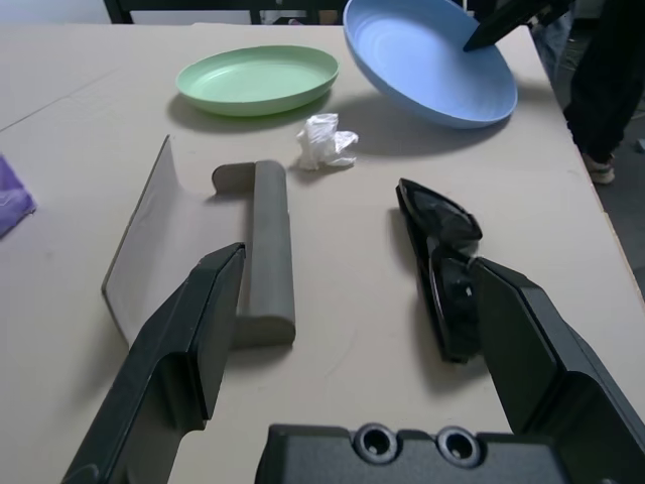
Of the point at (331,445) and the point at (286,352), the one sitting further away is the point at (286,352).
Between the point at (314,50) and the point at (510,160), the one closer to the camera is the point at (510,160).
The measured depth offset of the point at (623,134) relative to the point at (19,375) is 114.9 centimetres.
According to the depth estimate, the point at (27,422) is 19.2 centimetres from the camera.
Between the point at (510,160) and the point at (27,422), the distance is 37.9 centimetres.
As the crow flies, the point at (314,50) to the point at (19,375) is 47.3 centimetres.
